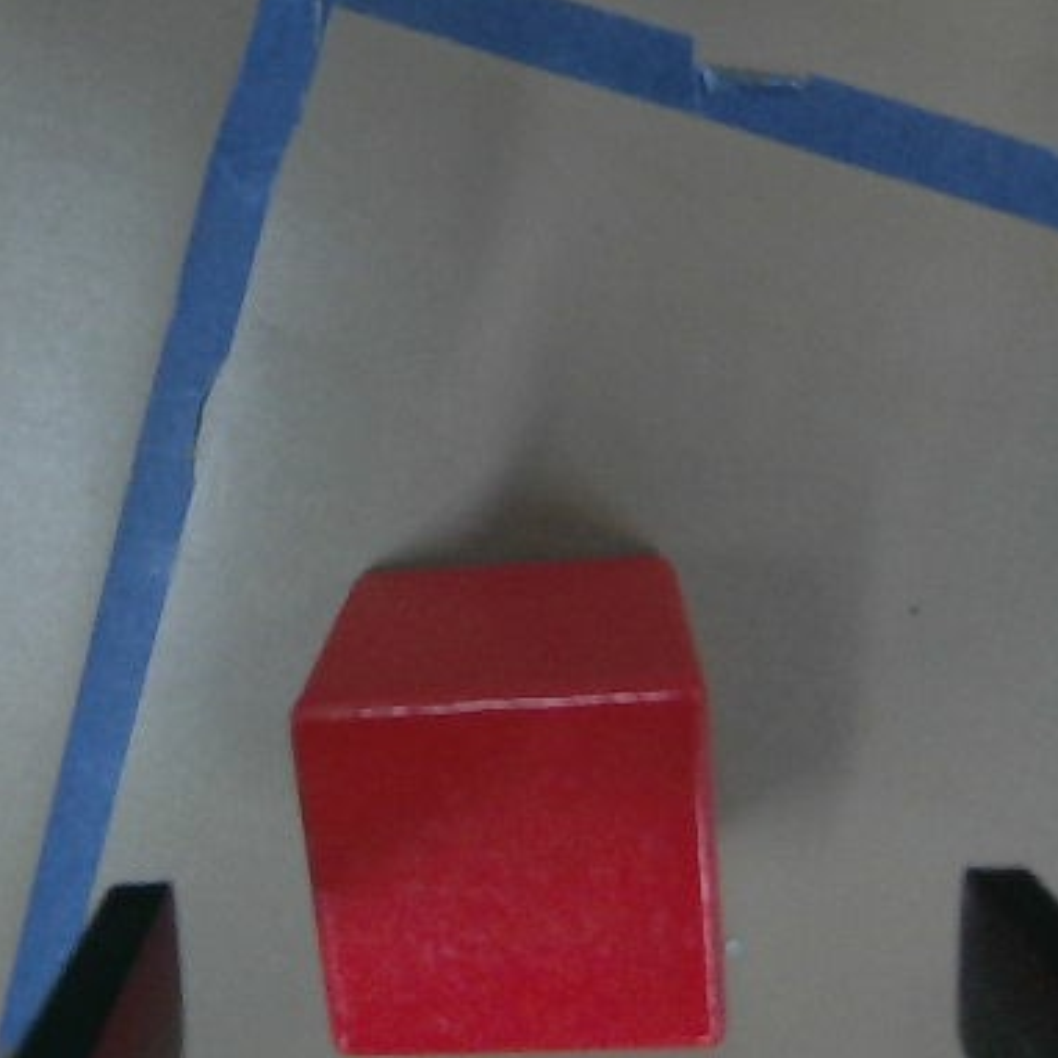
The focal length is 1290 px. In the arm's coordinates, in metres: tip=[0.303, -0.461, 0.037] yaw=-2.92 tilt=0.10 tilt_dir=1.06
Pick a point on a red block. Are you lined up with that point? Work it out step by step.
Red block: at (499, 718)
Going straight down, the gripper lands at: (561, 907)
Offset right in the image ≈ -0.007 m
Offset up in the image ≈ 0.028 m
Image right, in the arm's axes = (cos(yaw), sin(yaw)) = (cos(-2.92), sin(-2.92)) = (-0.976, -0.220)
Image up, in the arm's axes = (-sin(yaw), cos(yaw)) = (0.220, -0.976)
Move = offset right × image right + offset up × image up = -0.007 × (-0.976, -0.220) + 0.028 × (0.220, -0.976) = (0.013, -0.026) m
New position = tip + move = (0.303, -0.461) + (0.013, -0.026) = (0.316, -0.487) m
Distance to move = √(0.013² + (-0.026)²) = 0.029 m
Lined up (within 0.02 m)? 0.029 ≥ 0.02, so no
